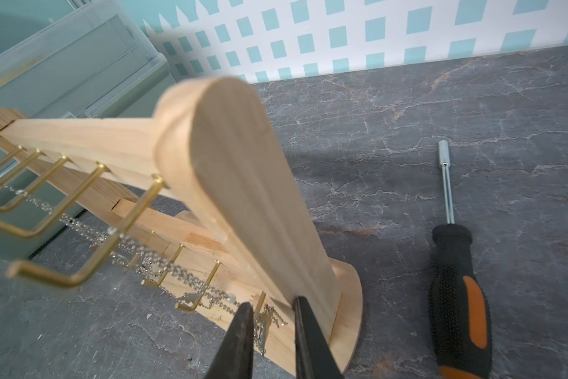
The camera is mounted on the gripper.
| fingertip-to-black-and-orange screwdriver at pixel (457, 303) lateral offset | Right by 11.7 cm. |
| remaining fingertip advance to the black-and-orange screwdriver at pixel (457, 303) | 3.7 cm. |
